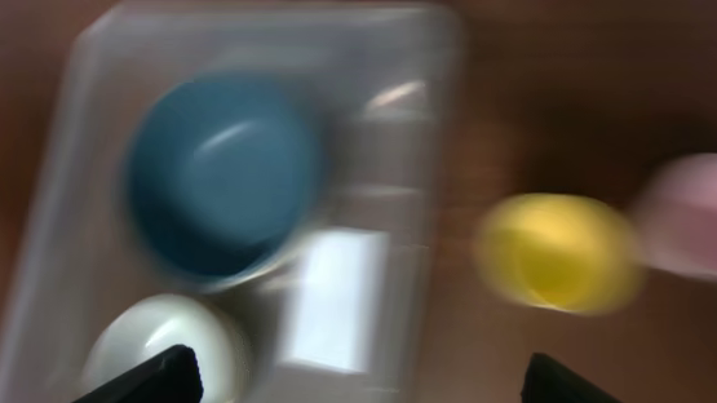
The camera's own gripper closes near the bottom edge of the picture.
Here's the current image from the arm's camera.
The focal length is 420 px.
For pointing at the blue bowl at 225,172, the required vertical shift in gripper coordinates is down.
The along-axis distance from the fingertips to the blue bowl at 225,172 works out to 11.8 in.
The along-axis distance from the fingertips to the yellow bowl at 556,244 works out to 7.1 in.
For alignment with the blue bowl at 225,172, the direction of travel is left.
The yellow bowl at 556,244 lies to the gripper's right.
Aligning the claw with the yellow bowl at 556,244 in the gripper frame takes 5.2 in to the right and 2.1 in down.
